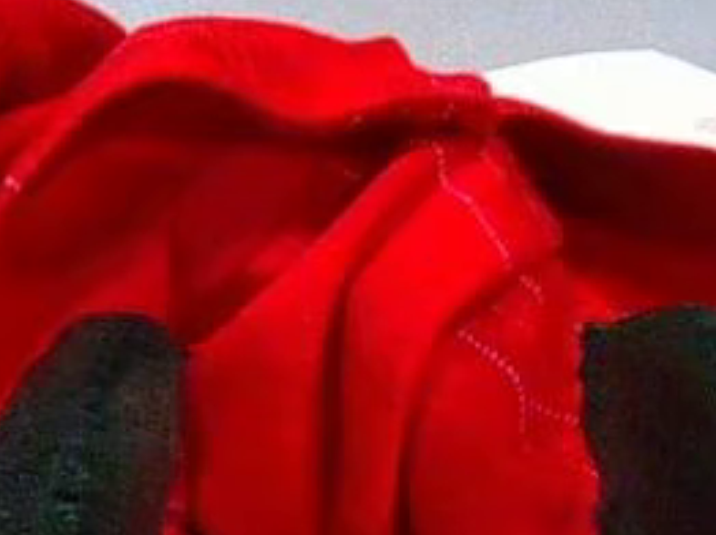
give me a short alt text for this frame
Gripper fingers over rumpled red fabric
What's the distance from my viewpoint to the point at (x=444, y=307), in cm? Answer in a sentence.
Its depth is about 12.4 cm.
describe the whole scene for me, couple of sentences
A bright red piece of cloth with folds and light-coloured stitching fills most of the view. Two dark gripper fingers come in from the lower left and lower right. Behind the cloth there's a grey surface and a plain white area at the upper right.
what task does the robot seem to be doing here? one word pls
Folding
